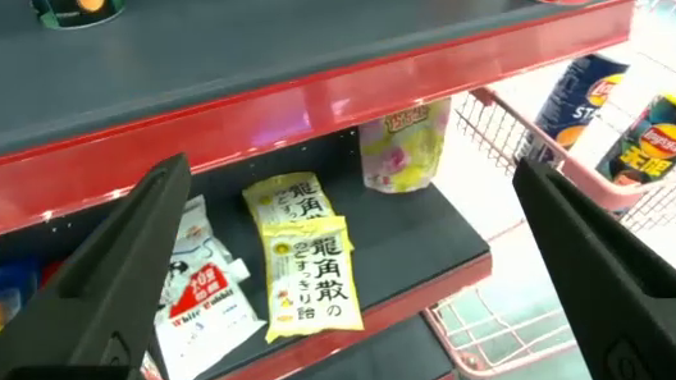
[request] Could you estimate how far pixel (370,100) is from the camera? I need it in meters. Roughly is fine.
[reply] It's roughly 0.30 meters from the lens.
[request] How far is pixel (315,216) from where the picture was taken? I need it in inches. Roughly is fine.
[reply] I'd say 27 inches.
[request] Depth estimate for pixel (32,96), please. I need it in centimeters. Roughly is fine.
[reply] Its depth is about 25 centimeters.
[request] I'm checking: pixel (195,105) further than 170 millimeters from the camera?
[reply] yes
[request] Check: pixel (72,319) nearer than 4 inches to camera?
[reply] yes
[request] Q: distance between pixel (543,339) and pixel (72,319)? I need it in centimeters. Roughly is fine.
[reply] Looks like 123 centimeters.
